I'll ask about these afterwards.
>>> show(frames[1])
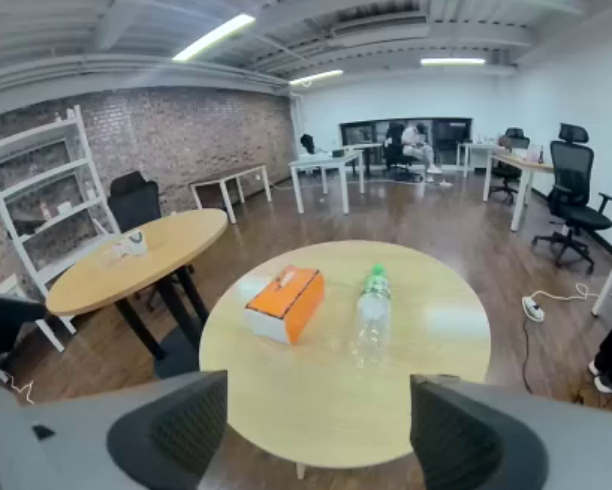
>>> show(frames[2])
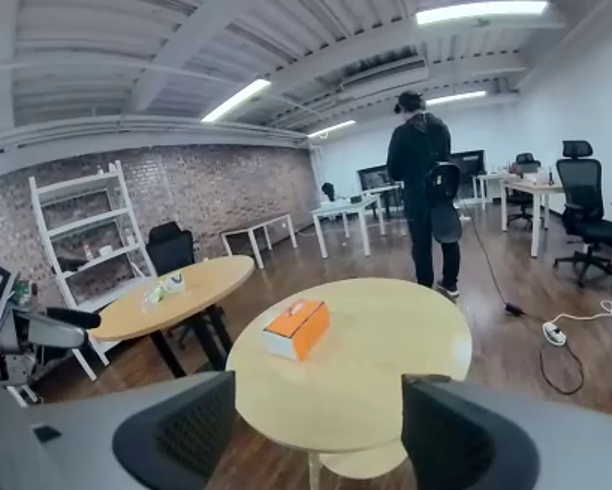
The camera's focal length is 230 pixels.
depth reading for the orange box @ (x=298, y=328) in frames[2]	45 cm
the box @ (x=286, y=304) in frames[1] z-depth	36 cm
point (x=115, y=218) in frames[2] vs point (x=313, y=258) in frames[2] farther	point (x=313, y=258) in frames[2]
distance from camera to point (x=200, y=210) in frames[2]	370 cm
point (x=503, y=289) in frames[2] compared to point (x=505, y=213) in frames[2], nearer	point (x=503, y=289) in frames[2]
